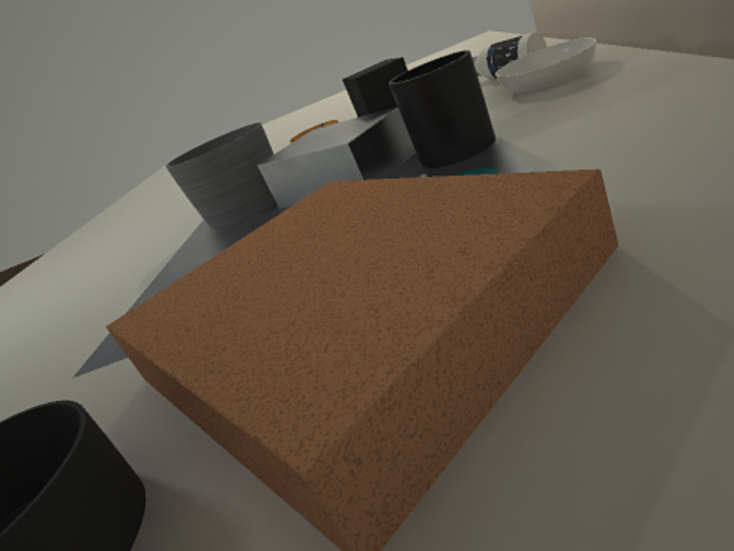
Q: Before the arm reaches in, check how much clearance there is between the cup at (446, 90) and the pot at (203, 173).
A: 18.2cm.
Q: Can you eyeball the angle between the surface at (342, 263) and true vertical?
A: 90°.
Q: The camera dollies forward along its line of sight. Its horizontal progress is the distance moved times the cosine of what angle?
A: 25°.
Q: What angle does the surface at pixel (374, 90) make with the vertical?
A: 0°.
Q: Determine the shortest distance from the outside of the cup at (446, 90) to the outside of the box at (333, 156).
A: 2.0cm.
